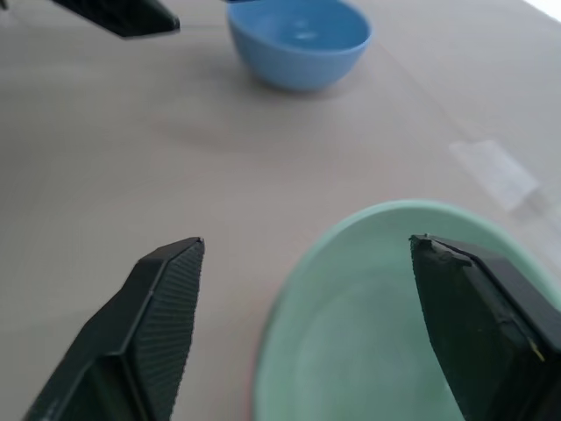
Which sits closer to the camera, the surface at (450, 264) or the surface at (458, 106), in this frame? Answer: The surface at (450, 264)
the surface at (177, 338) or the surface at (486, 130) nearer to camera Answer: The surface at (177, 338)
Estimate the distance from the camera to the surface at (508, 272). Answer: ~6.9 cm
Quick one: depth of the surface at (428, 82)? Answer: ~38.6 cm
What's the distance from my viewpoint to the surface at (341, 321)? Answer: ~15.2 cm
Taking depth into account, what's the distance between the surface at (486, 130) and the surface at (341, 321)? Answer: ~30.0 cm
